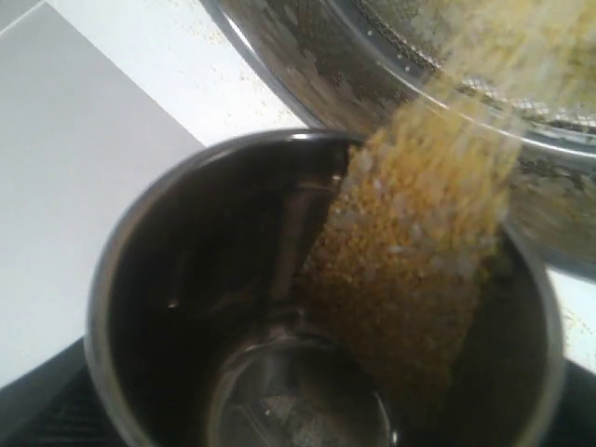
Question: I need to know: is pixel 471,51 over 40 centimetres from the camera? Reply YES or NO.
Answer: NO

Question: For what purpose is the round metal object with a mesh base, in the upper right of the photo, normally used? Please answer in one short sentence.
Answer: It is normally used to separate finer particles from coarser ones.

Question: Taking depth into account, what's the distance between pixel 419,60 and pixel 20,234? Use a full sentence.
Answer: Taking depth into account, pixel 419,60 and pixel 20,234 are 66.3 centimetres apart.

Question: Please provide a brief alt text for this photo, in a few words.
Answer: Yellowish-brown grains, metal cup and mesh sieve

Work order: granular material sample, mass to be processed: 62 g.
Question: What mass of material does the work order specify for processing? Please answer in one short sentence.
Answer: The work order specifies a mass of 62 g.

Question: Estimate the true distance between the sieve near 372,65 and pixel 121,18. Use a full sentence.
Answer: The estimated distance from pixel 121,18 to the sieve near 372,65 is 27.9 centimetres.

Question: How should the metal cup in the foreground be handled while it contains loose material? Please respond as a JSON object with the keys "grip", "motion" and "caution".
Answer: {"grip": "hold firmly around the outer wall", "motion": "tilt slowly and steadily", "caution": "avoid sudden movements that could spill the contents"}

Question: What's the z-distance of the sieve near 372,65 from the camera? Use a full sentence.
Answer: The camera sees the sieve near 372,65 at a depth of 17.7 centimetres.

